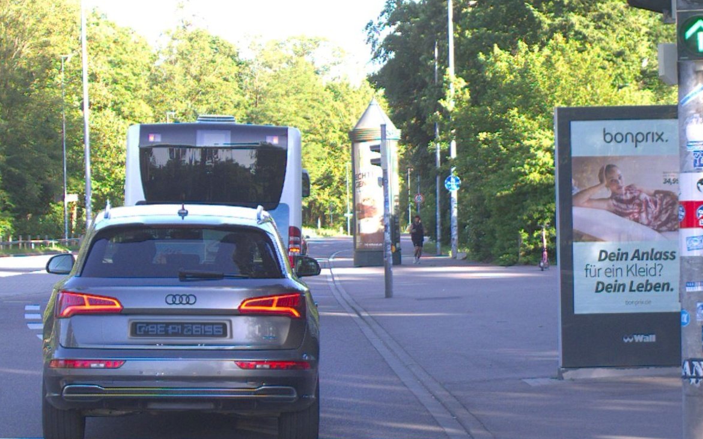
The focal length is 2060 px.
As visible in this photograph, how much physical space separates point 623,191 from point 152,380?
6.88m

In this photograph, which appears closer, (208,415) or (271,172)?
(208,415)

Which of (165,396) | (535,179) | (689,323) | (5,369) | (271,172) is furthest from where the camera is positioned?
(535,179)

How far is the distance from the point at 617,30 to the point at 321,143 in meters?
48.2

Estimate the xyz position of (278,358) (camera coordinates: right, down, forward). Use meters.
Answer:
(-0.46, 0.86, 12.89)

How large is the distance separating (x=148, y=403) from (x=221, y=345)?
1.89ft

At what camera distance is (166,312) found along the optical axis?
42.0 feet

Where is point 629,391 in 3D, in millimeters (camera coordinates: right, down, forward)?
(2363, 1455, 17605)

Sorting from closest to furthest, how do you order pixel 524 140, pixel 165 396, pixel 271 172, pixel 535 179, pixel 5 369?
pixel 165 396 → pixel 5 369 → pixel 271 172 → pixel 535 179 → pixel 524 140

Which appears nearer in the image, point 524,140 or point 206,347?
point 206,347

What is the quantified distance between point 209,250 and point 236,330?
1.80ft

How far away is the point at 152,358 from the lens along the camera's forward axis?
1282 centimetres

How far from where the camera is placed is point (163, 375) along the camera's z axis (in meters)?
12.8

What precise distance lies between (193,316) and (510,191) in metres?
49.0

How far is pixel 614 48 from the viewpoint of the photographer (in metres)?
64.1

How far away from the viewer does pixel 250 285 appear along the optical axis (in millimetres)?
12873

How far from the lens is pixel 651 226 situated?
18433mm

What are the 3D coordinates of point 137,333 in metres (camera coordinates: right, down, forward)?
(-1.34, 0.71, 12.88)

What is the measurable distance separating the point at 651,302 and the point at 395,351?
233 inches

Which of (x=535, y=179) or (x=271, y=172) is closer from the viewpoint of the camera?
(x=271, y=172)

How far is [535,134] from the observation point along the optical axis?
63977 millimetres

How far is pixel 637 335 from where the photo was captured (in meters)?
18.4

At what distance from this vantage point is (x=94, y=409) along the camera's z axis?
506 inches
